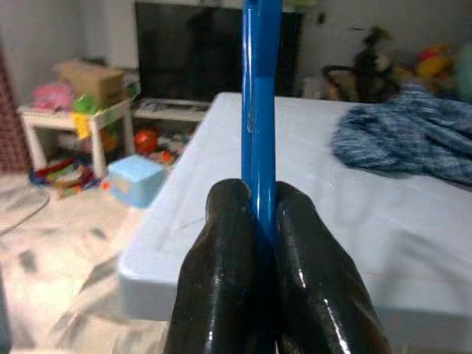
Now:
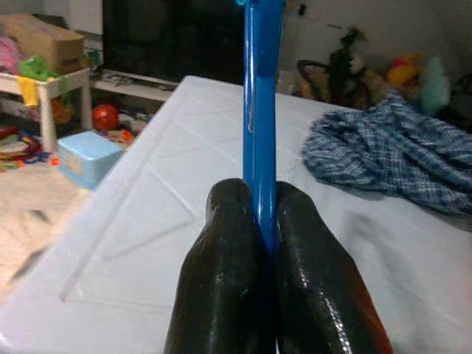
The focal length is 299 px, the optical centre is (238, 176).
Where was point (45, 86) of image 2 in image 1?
[94, 119]
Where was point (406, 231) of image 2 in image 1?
[432, 202]
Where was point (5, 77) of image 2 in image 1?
[61, 115]
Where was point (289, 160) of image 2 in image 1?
[318, 153]
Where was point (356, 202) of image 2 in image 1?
[383, 182]
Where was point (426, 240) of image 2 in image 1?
[453, 208]
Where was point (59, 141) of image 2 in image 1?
[109, 166]
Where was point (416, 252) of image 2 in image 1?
[442, 218]
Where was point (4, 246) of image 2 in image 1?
[72, 262]
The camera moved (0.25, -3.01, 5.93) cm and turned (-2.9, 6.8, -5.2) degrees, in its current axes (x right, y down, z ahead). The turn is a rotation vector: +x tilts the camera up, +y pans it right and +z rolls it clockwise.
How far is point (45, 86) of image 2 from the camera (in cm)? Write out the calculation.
Same point in image 1: (94, 119)
Lens distortion: small
Corrected for the turn = (94, 119) rotated by (2.9, -6.8, 5.2) degrees = (52, 83)
Disparity in x = 52 − 45 = 7 px, too small to triangulate
Depth ≈ 143.5 cm
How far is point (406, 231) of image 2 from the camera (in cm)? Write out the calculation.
Same point in image 1: (432, 202)
Lens distortion: small
Corrected for the turn = (432, 202) rotated by (2.9, -6.8, 5.2) degrees = (382, 200)
Disparity in y = 200 − 231 = -31 px
Pixels from centre = 200 − 176 = 24 px
Depth = (focal length × move down − pixels from centre × move ahead) ÷ disparity = (299 × (-3.01) − 24 × 5.93) ÷ (-31) = (-899.99 − 142.32) ÷ (-31) = -1042.31 ÷ (-31) = 33.6 cm
